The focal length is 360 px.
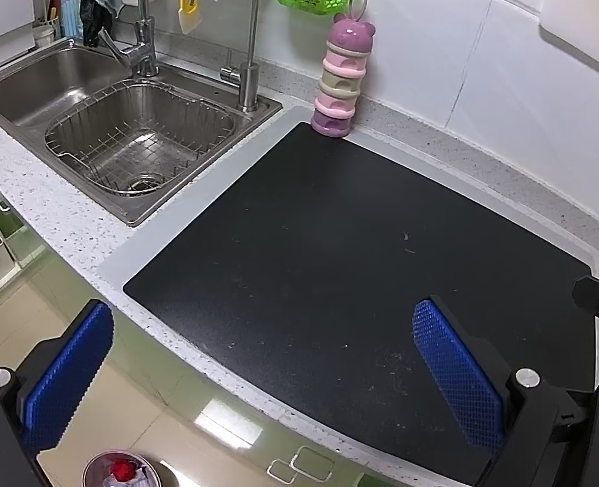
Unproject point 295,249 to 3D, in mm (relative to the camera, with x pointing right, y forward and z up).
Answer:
(-4, 463, -7)

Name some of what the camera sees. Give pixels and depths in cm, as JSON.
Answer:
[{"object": "steel sink", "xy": [120, 115], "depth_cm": 69.4}, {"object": "small pink trash bin", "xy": [123, 486], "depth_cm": 76.9}, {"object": "pink stacked container", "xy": [343, 80], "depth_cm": 55.2}, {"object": "black mat", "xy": [355, 273], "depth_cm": 45.5}]

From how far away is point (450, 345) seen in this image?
0.090 meters

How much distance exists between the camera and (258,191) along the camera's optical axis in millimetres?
518

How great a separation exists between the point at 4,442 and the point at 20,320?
143.9cm

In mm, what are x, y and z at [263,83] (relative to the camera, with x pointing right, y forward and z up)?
(-73, 720, 343)

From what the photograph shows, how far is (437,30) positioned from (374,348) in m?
0.504

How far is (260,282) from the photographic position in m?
0.422

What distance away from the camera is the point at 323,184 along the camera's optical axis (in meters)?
0.550

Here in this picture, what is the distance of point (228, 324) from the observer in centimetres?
38.0

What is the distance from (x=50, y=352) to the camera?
7.4 cm

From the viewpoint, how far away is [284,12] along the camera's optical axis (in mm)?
598

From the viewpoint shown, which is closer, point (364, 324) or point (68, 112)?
point (364, 324)

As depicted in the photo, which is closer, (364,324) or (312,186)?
(364,324)

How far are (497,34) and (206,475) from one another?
50.41 inches

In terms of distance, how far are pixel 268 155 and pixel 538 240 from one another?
1.695 ft

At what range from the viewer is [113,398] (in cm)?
99.2

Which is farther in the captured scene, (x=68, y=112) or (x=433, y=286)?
(x=68, y=112)
